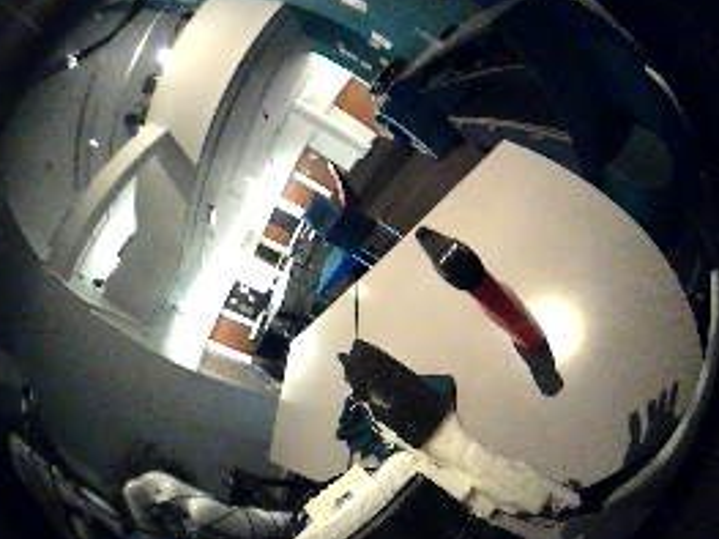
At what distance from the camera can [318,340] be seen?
1044 millimetres

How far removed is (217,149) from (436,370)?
13.748ft

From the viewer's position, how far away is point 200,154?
2.467 m

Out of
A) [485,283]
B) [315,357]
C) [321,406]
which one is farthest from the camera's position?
[315,357]

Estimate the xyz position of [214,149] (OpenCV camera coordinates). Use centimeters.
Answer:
(-237.3, -207.2, 272.2)

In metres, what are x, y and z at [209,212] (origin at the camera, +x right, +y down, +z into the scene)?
(-3.079, -1.247, 3.619)

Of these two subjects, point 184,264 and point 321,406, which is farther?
point 184,264

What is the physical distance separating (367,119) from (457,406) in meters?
6.863

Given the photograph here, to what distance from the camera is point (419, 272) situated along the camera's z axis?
2.123ft

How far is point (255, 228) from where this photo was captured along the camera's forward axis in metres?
6.017

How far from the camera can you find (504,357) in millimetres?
314

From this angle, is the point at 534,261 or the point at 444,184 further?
the point at 444,184

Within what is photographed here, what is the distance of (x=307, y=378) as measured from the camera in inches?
36.78

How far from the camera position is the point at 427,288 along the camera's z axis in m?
0.581

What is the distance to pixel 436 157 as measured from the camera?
2.392m

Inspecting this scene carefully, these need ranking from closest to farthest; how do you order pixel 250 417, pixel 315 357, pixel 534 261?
pixel 534 261 < pixel 315 357 < pixel 250 417

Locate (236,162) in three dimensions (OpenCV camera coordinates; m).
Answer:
(-2.548, -2.305, 3.702)

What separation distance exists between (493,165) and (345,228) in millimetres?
1466

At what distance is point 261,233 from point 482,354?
6726mm

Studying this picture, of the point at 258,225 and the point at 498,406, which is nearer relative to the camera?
the point at 498,406

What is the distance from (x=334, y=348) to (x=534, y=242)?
2.591ft

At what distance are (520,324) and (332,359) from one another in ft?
2.494

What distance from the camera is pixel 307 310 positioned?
102.06 inches
